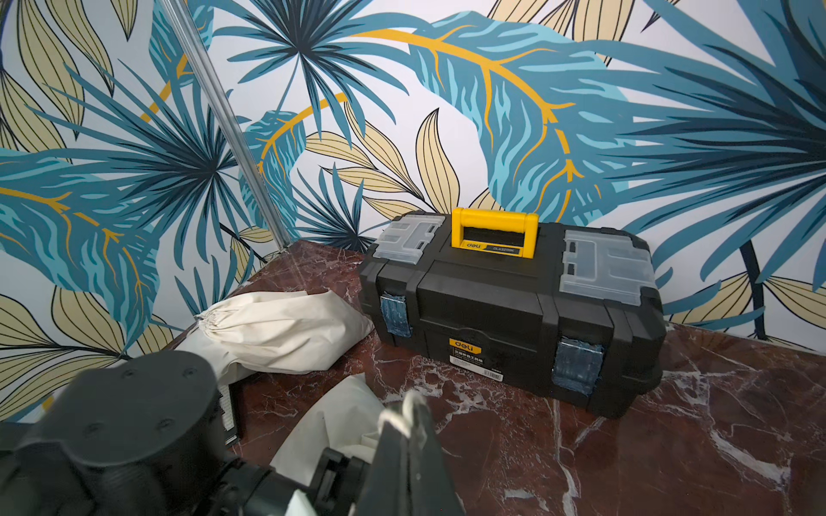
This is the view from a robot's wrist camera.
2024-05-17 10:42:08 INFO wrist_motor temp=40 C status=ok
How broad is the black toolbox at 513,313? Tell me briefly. Maybe 9.5 inches.
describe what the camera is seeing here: A black toolbox and some cream cloth bags rest on a reddish-brown marbled surface in front of a leaf-patterned wall, with dark robot parts in the foreground.
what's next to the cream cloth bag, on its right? A toolbox is sitting to the right of the cloth bag.
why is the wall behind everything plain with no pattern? It isn't plain, it has a big leaf print.
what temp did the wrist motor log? The wrist motor logged 40 C.
